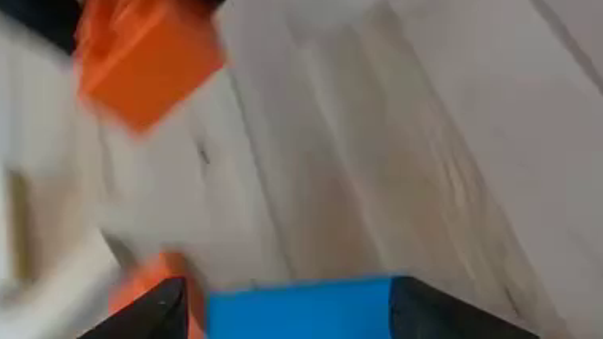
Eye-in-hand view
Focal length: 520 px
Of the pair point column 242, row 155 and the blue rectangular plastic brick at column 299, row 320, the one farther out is point column 242, row 155.
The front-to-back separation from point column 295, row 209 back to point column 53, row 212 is 51 millimeters.
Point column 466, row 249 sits 177 millimeters from the camera.
